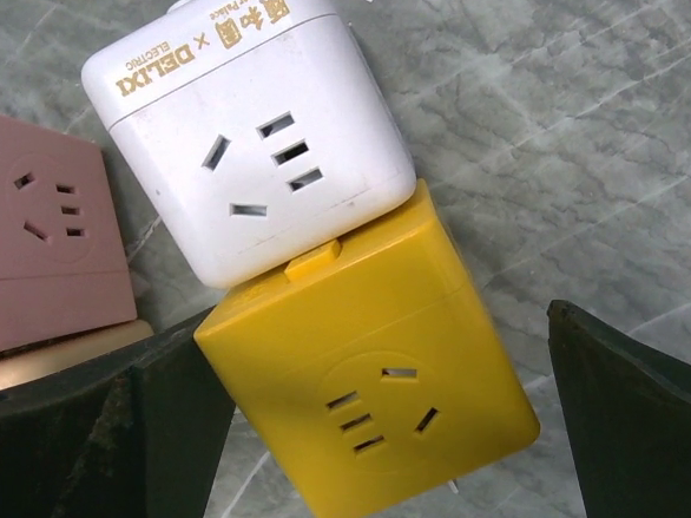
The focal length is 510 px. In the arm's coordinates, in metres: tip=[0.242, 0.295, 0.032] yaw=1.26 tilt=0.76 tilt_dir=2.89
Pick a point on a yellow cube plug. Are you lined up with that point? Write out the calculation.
Yellow cube plug: pixel (350, 343)
Spot straight below the gripper: (397, 310)
Offset right in the picture ≈ -0.007 m
Offset up in the picture ≈ 0.002 m
Picture right, in the arm's axes = (cos(yaw), sin(yaw)) = (cos(1.26), sin(1.26)) = (0.306, 0.952)
Picture up, in the arm's axes = (-sin(yaw), cos(yaw)) = (-0.952, 0.306)
Move = offset right * picture right + offset up * picture up = -0.007 * (0.306, 0.952) + 0.002 * (-0.952, 0.306) = (-0.004, -0.006) m
New position = tip + move = (0.242, 0.295) + (-0.004, -0.006) = (0.238, 0.289) m
Length of the move = sqrt((-0.004)^2 + (-0.006)^2) = 0.007 m
Lined up (within 0.02 m)? 0.007 < 0.02, so yes
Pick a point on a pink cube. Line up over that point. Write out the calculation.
Pink cube: pixel (17, 266)
Spot straight below the gripper: (397, 310)
Offset right in the picture ≈ -0.088 m
Offset up in the picture ≈ 0.017 m
Picture right, in the arm's axes = (cos(yaw), sin(yaw)) = (cos(1.26), sin(1.26)) = (0.306, 0.952)
Picture up, in the arm's axes = (-sin(yaw), cos(yaw)) = (-0.952, 0.306)
Move = offset right * picture right + offset up * picture up = -0.088 * (0.306, 0.952) + 0.017 * (-0.952, 0.306) = (-0.043, -0.079) m
New position = tip + move = (0.242, 0.295) + (-0.043, -0.079) = (0.199, 0.216) m
Length of the move = sqrt((-0.043)^2 + (-0.079)^2) = 0.090 m
Lined up before moving (within 0.02 m)? 0.090 >= 0.02, so no
